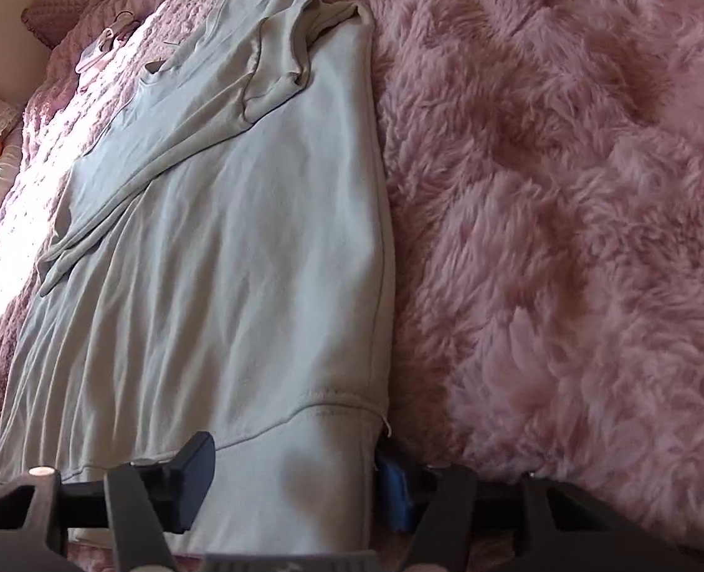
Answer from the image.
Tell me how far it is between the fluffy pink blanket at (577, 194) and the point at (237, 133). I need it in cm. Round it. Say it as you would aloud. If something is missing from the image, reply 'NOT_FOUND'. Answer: Twenty-six centimetres
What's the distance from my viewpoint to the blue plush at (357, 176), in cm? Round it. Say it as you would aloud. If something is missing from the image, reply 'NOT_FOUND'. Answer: NOT_FOUND
